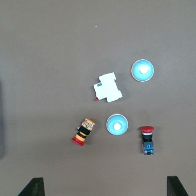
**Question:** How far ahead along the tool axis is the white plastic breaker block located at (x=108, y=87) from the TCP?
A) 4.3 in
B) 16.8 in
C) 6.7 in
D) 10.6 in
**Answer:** B

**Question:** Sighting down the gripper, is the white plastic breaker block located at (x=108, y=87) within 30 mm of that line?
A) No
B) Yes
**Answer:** A

